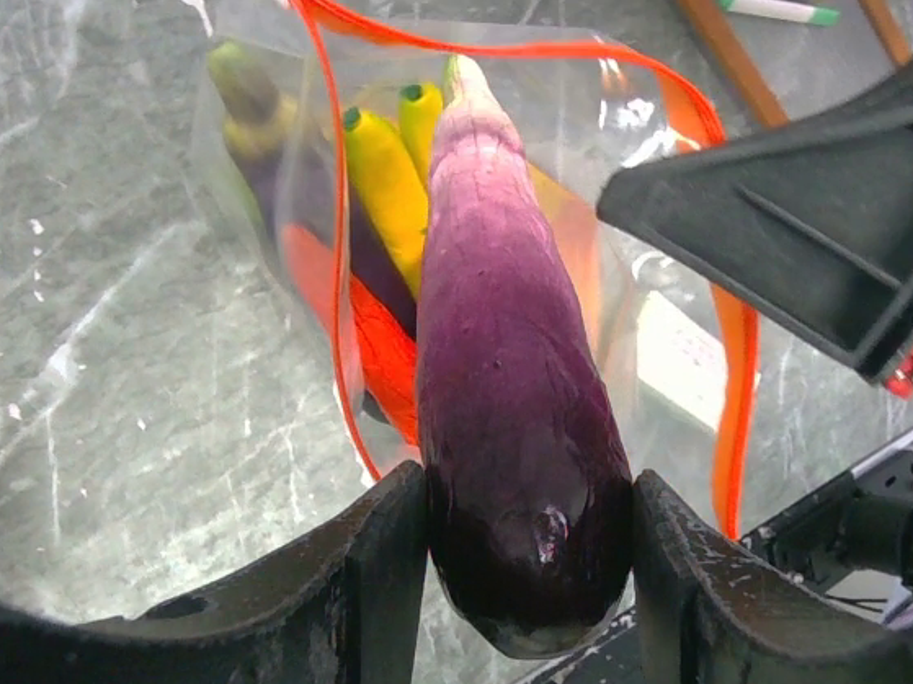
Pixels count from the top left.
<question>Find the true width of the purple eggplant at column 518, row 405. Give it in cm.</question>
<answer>3.7</answer>
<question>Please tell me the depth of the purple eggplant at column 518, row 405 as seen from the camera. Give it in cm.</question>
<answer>13.4</answer>
